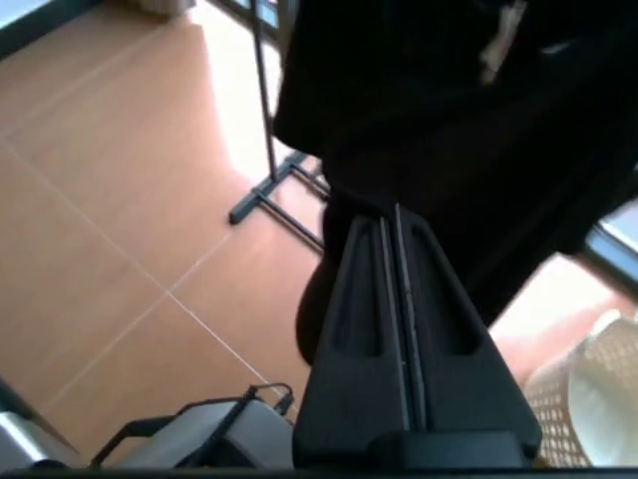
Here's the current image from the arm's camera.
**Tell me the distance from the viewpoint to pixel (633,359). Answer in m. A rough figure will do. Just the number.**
1.07

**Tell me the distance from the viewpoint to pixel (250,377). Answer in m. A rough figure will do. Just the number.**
1.22

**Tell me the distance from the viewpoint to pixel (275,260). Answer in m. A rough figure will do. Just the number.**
1.35

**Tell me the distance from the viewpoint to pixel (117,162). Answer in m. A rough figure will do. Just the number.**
1.44

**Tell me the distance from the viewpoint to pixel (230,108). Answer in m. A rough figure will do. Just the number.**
1.52

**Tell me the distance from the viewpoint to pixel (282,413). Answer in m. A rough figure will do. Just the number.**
0.97

